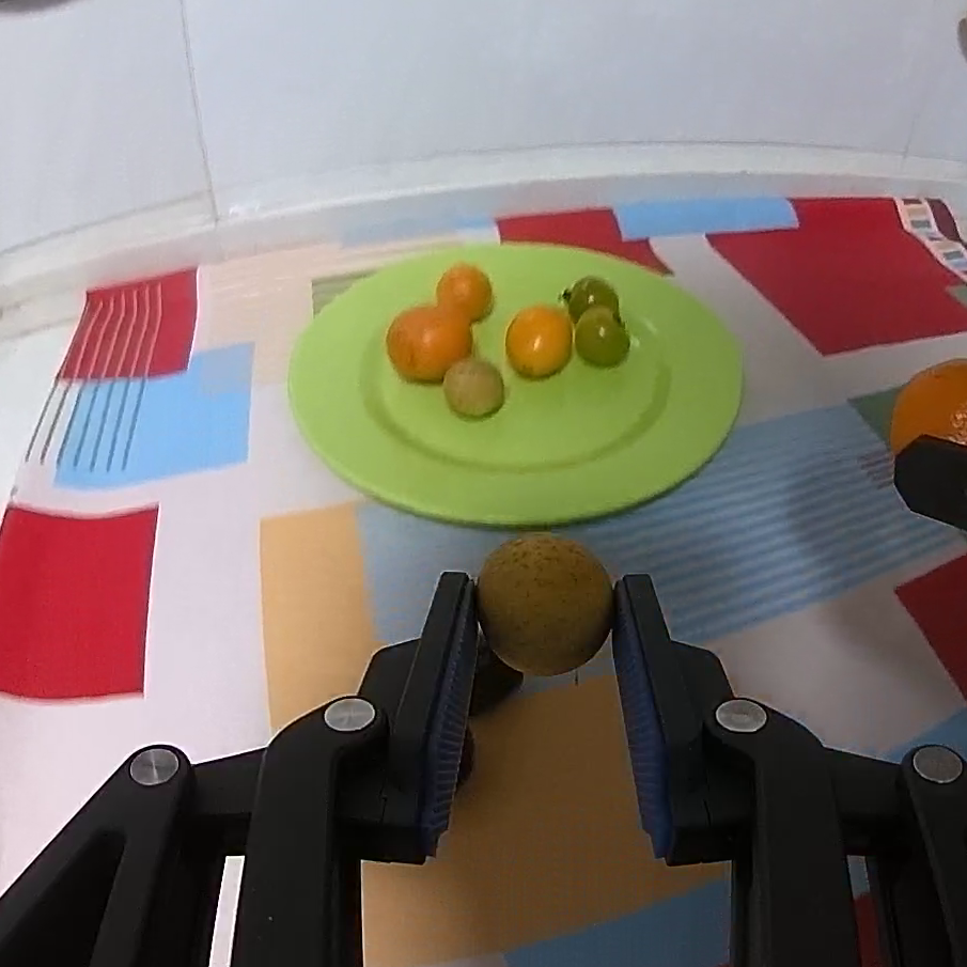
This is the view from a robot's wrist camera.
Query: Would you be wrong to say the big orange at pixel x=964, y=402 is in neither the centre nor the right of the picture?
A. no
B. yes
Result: B
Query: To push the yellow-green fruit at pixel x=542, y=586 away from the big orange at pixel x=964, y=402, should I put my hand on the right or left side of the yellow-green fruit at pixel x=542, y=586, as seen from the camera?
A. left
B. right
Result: B
